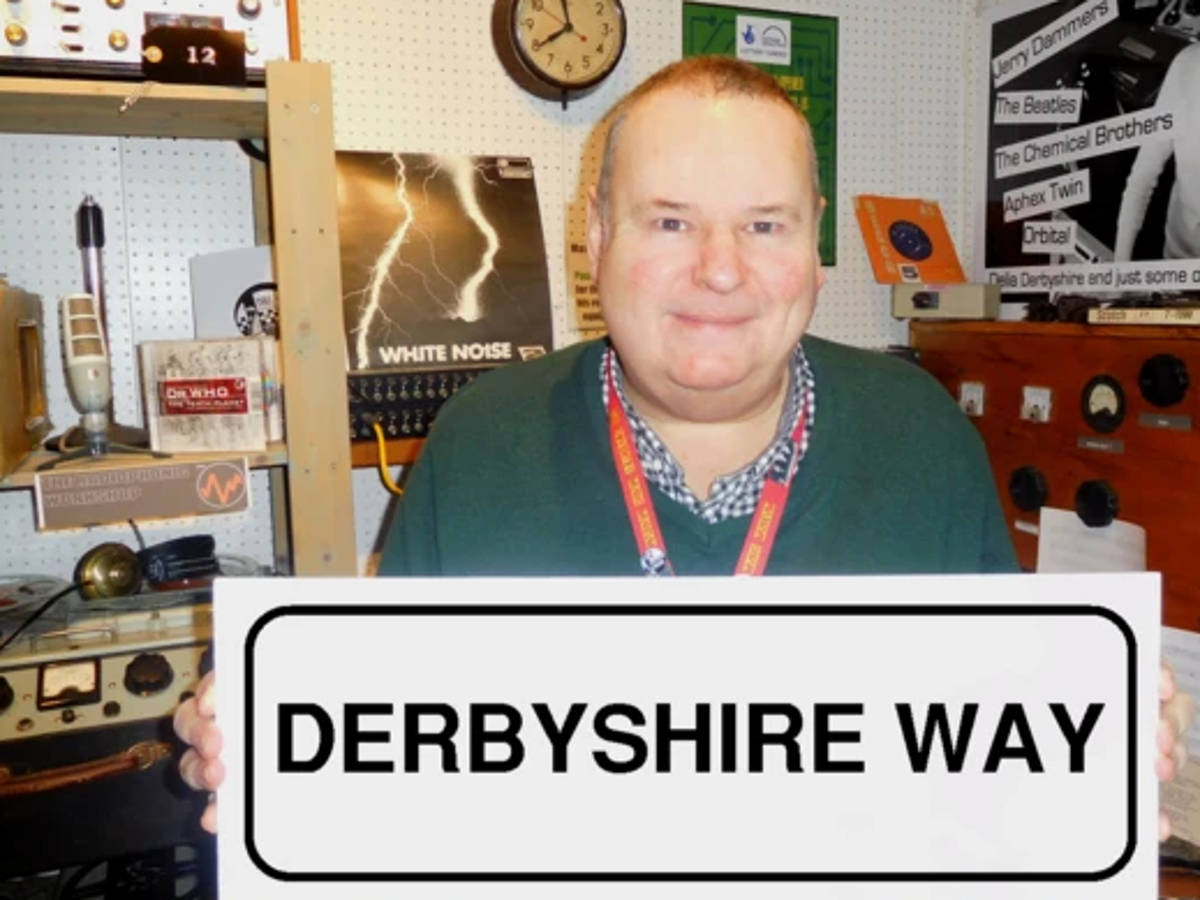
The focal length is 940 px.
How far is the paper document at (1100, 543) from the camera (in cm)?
189.3
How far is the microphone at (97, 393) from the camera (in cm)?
152.3
